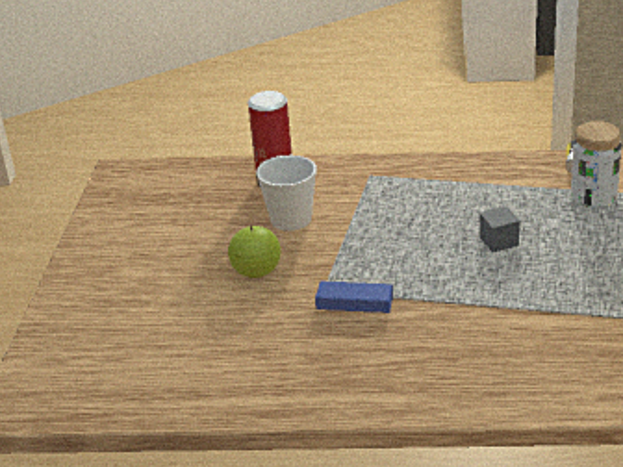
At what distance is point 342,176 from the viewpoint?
5.280 feet

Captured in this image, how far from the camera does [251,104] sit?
5.005 ft

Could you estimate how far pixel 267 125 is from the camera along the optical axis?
1.53 meters

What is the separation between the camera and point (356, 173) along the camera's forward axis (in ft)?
5.30

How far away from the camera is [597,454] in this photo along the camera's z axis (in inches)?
87.49

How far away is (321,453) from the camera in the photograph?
229.5cm

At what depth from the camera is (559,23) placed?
2.79m
